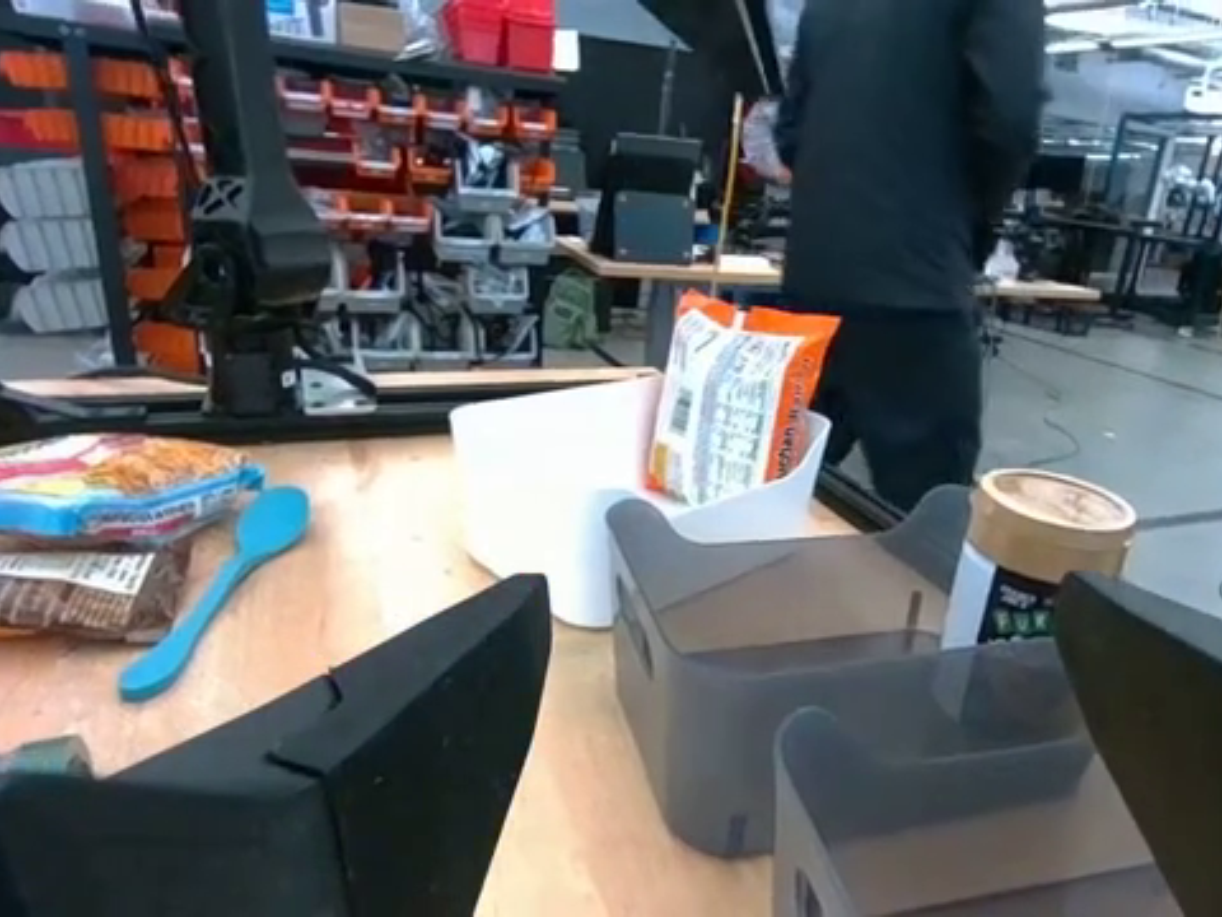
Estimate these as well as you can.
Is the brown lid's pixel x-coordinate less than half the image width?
no
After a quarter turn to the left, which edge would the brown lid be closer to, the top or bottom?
top
